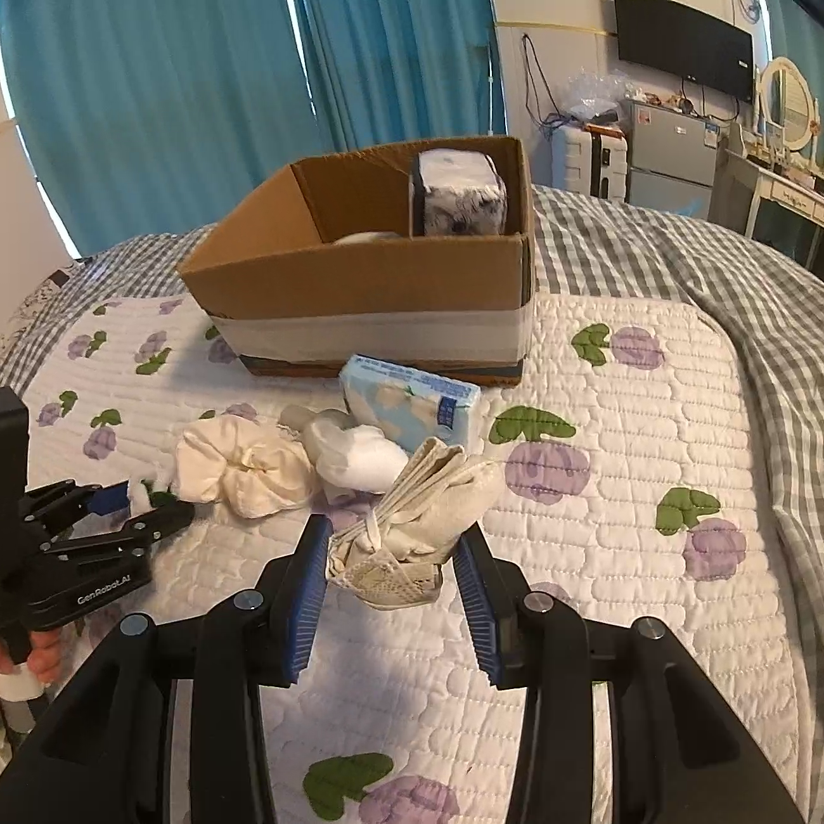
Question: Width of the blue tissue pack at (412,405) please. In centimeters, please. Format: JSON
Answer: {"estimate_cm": 4.1}

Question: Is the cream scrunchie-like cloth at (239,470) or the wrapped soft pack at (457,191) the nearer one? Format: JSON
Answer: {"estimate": "wrapped soft pack"}

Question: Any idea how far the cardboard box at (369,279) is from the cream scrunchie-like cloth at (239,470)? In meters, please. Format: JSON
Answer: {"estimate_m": 0.130}

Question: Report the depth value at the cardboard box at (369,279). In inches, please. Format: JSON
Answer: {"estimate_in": 7.6}

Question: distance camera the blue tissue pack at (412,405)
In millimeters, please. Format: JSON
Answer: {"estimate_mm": 191}

